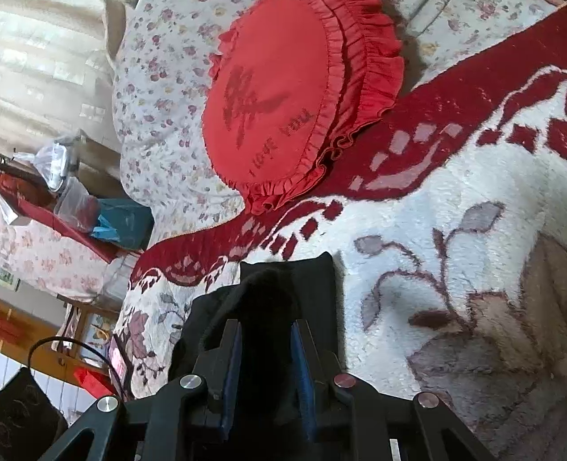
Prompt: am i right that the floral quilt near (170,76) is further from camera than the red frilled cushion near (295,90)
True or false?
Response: True.

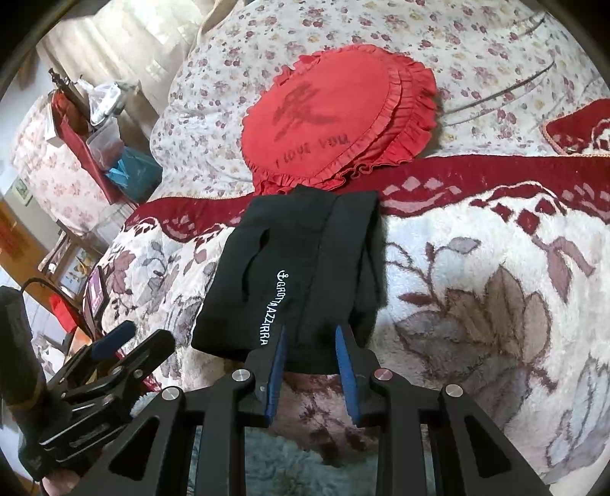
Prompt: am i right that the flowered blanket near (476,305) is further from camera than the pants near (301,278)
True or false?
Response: False.

